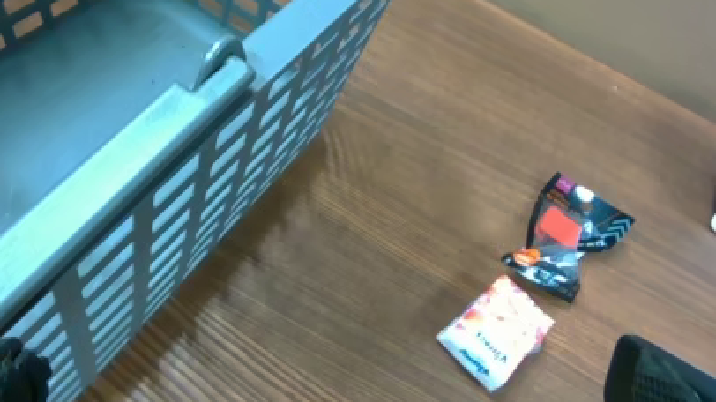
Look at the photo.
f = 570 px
Quick one: is the dark packet at (577,226) leftward of the tool tip?
[a] Yes
[b] No
Answer: b
what's the forward distance to the dark packet at (577,226) from the fingertips along the gripper's axis
[a] 0.34 m
[b] 0.70 m
Answer: a
Give the depth of the orange-and-white packet at (494,334) relative to the camera.
[a] 0.41 m
[b] 0.23 m
[c] 0.13 m
Answer: a
Looking at the image, is the orange-and-white packet at (494,334) situated on the gripper's left or right?
[a] right
[b] left
Answer: a
